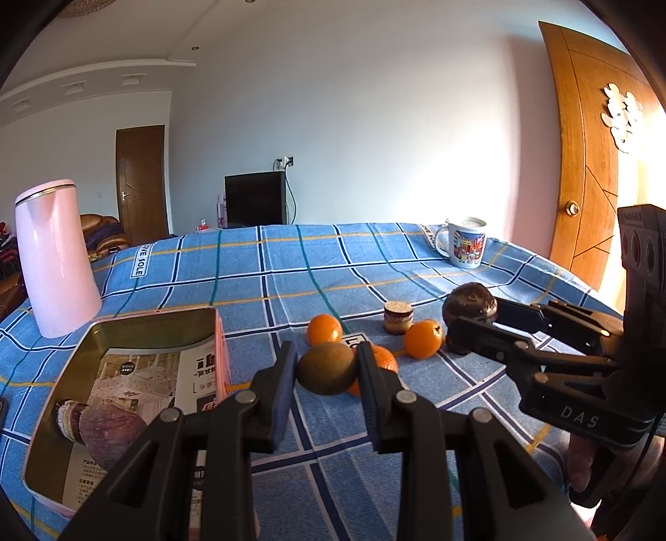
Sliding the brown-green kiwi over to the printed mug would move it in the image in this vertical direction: up.
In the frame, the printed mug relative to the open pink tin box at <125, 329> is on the right.
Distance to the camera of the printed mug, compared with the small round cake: farther.
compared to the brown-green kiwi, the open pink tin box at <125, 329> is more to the left in this shot.
